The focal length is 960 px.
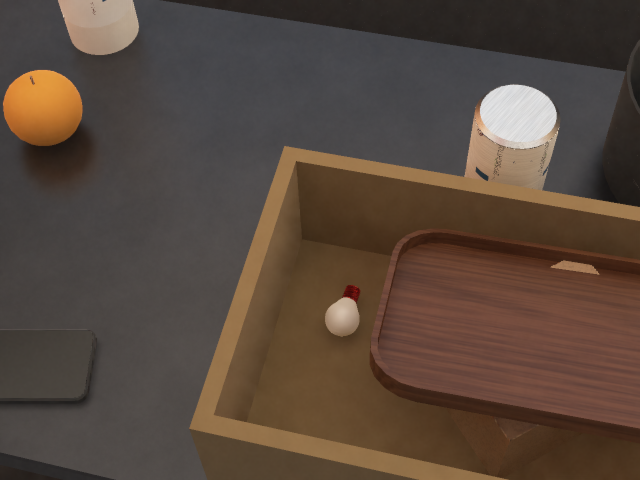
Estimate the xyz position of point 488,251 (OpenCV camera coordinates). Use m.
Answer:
(0.138, 0.009, 0.787)

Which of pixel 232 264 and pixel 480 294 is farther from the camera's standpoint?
pixel 232 264

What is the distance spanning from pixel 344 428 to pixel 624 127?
367 mm

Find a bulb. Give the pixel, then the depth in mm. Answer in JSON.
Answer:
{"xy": [344, 313], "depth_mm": 820}

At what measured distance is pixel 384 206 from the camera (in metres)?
0.82

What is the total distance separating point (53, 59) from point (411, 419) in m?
0.56

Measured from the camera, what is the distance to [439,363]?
2.262 ft

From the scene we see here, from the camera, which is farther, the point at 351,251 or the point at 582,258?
the point at 351,251

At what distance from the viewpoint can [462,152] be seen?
0.95m

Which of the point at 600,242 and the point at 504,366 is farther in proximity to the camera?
the point at 600,242

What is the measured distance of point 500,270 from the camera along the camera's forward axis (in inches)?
30.28

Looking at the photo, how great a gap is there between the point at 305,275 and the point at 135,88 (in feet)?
0.98

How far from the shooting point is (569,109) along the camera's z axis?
983 millimetres

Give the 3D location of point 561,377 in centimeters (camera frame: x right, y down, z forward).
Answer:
(17.1, 9.7, 68.3)

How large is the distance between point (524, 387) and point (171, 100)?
51.0cm

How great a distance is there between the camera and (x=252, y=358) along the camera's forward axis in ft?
2.54

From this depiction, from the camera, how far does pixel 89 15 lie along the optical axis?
1.00 metres

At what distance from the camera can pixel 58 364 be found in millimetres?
828
